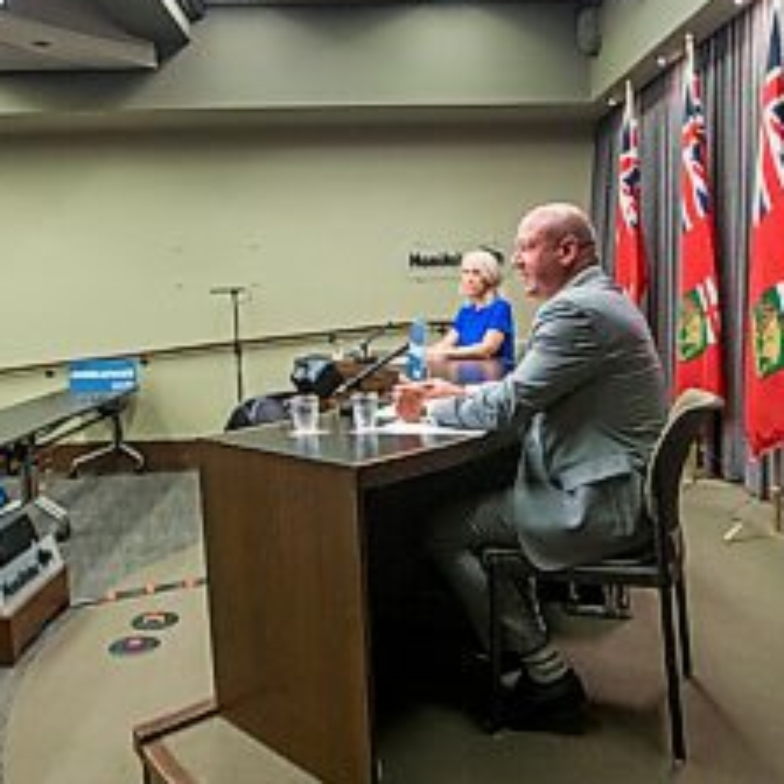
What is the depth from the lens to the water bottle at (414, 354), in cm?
264.1
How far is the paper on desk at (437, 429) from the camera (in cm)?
186.0
